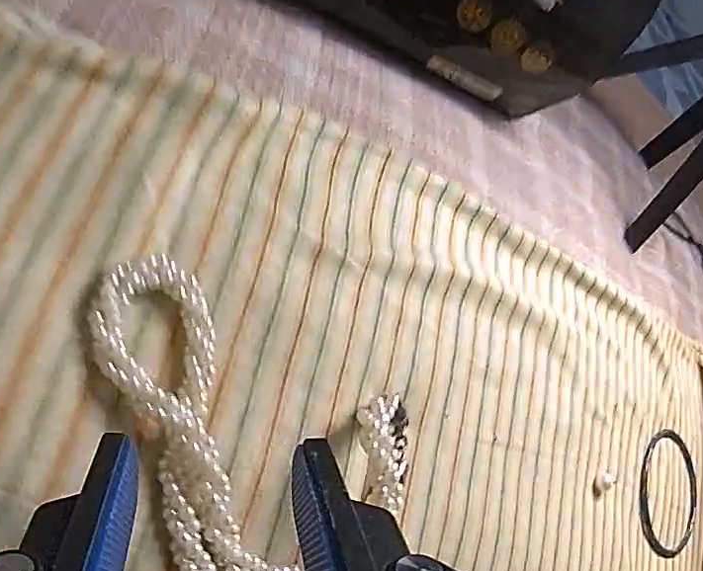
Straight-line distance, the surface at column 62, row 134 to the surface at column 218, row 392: 3.5 inches.
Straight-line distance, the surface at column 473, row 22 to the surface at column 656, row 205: 7.3 inches.
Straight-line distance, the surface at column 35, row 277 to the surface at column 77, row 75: 2.8 inches.
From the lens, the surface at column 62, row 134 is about 6.3 inches away.
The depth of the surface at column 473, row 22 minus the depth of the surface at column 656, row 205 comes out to -4.0 inches.
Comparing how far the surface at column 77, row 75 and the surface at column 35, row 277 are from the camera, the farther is the surface at column 77, row 75.
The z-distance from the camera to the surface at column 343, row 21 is 10.0 inches.
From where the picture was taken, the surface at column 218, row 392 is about 6.5 inches away.
